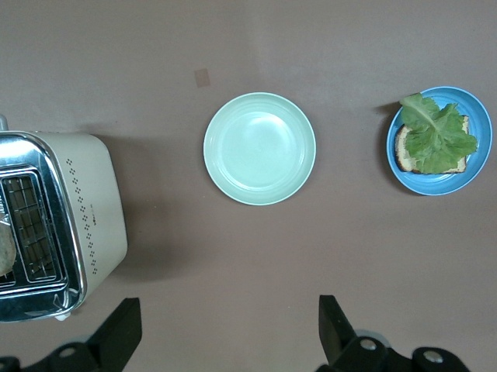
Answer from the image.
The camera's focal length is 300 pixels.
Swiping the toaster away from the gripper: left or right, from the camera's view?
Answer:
left
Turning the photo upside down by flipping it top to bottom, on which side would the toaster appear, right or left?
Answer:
left
